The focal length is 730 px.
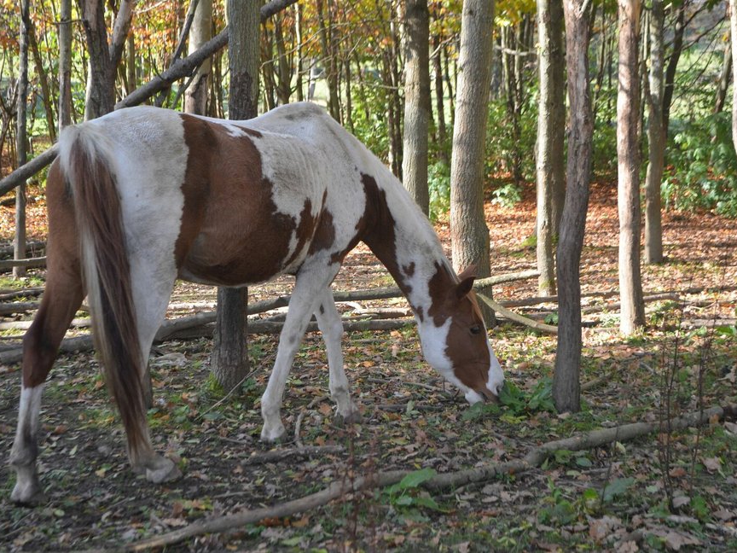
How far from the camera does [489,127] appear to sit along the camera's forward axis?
74.4ft

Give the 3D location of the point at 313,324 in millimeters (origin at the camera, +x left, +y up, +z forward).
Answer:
(622, -544, 8184)

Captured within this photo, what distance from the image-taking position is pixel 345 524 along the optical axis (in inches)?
146

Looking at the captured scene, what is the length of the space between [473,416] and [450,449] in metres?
0.64

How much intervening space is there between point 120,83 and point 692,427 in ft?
58.6

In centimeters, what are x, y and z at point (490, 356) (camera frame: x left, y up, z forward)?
(-95, -62, 567)

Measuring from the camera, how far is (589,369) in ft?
22.4

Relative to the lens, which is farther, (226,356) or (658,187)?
(658,187)

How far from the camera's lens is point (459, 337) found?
5.62 metres

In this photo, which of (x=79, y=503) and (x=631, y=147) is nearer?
(x=79, y=503)

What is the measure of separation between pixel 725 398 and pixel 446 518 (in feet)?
10.0

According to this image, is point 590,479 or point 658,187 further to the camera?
point 658,187

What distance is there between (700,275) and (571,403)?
6.96 m

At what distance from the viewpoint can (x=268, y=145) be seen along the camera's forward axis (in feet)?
15.2

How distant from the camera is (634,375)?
6.50m

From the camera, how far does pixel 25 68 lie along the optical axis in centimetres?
1085

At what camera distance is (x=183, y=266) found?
448 cm

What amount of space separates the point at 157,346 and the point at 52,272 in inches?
143

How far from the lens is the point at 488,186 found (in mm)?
22971

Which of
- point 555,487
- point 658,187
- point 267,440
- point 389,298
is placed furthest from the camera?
point 658,187

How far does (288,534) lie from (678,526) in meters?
2.01

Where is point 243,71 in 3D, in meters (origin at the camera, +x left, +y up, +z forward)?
(0.99, 1.63, 5.76)

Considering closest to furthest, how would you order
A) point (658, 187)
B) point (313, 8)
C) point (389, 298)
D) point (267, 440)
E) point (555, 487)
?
point (555, 487) < point (267, 440) < point (389, 298) < point (658, 187) < point (313, 8)
